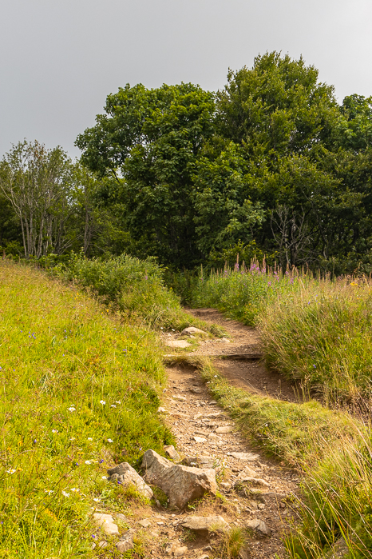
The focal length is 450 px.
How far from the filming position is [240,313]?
14.6 meters

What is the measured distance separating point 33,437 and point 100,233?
126 ft

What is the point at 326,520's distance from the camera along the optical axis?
10.4 ft

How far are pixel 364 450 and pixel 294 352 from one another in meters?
4.51

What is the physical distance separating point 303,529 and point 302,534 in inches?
11.3

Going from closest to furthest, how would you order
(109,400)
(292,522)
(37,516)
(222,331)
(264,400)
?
(37,516) < (292,522) < (109,400) < (264,400) < (222,331)

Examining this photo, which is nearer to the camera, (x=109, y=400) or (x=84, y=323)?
(x=109, y=400)

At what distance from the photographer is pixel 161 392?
6.95 metres

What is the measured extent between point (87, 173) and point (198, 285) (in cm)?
1977

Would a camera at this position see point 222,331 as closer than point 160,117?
Yes

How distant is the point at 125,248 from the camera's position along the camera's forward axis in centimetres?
3354

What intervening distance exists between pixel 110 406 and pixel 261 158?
25.5 metres

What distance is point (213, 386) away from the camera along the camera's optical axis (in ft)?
24.9

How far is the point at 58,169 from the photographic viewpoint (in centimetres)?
3291

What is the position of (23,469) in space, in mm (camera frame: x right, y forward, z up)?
(-1265, 3341, -1478)

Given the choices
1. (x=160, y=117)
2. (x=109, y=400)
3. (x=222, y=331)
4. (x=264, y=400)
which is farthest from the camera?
(x=160, y=117)

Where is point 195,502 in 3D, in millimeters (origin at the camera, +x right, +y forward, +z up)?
(97, 4252, -2212)

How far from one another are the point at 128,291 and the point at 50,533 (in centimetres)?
1039

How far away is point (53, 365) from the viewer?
5843 millimetres

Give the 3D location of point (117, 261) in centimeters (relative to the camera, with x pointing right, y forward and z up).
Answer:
(-237, 1571, 58)

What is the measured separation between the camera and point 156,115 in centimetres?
2585

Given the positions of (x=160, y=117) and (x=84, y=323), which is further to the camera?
(x=160, y=117)

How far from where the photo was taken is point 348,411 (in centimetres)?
567
